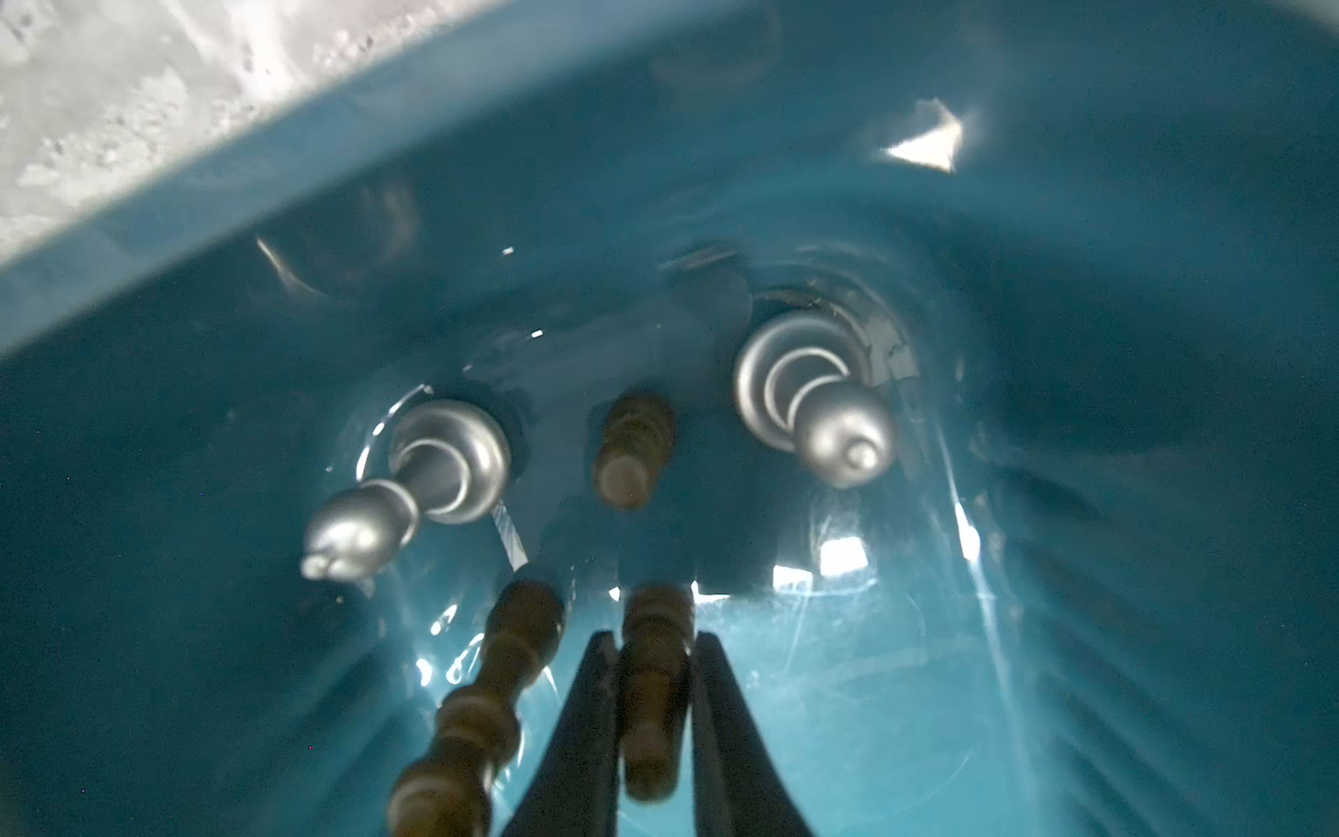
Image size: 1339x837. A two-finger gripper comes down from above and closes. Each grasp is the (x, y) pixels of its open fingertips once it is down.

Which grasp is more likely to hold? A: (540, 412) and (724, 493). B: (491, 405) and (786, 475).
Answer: A

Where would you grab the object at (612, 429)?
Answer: [[636, 518], [644, 347]]

